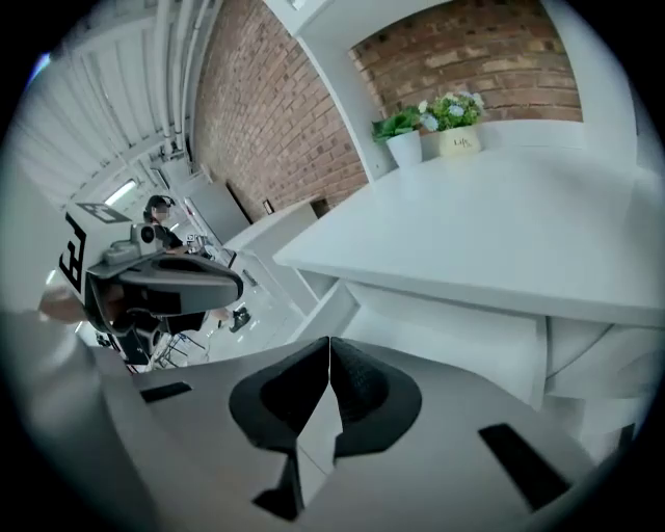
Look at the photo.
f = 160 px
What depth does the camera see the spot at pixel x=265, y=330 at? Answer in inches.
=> 51.0 in
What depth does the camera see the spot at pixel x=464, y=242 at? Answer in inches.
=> 3.6 in
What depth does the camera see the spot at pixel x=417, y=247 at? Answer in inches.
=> 4.4 in
